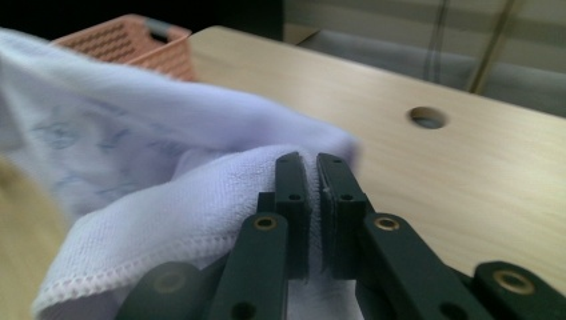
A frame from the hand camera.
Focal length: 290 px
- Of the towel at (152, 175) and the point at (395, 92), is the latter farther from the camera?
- Yes
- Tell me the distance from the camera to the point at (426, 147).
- About 13.0 in
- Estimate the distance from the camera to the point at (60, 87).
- About 6.7 in
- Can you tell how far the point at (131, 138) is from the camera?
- About 6.6 in
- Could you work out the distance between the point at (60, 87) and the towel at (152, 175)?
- About 3.0 in
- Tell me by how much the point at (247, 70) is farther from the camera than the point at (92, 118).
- About 13.2 in
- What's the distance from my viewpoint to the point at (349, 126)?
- About 14.6 in
